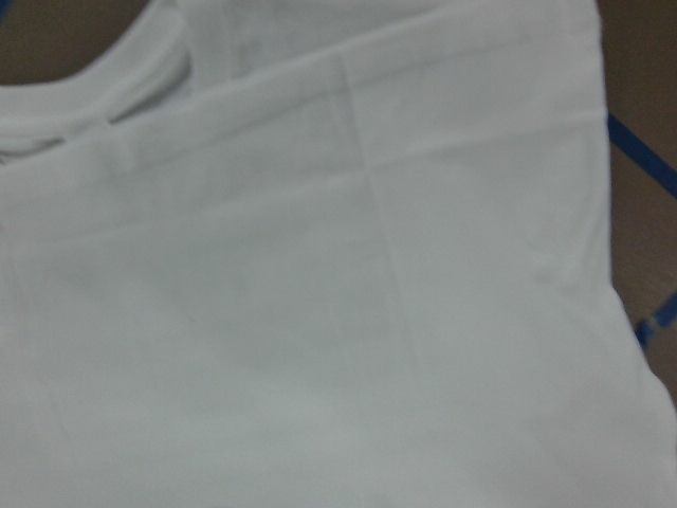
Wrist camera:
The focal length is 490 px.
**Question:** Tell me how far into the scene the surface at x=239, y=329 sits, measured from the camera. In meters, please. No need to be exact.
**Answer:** 0.29 meters

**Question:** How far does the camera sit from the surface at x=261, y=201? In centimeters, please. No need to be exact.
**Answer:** 28 centimeters

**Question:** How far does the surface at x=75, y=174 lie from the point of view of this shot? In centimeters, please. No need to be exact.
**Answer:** 29 centimeters

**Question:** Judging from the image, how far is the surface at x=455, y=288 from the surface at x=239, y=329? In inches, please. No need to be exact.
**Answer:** 5 inches

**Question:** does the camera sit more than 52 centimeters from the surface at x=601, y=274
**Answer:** no

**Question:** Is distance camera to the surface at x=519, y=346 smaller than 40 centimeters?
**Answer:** yes

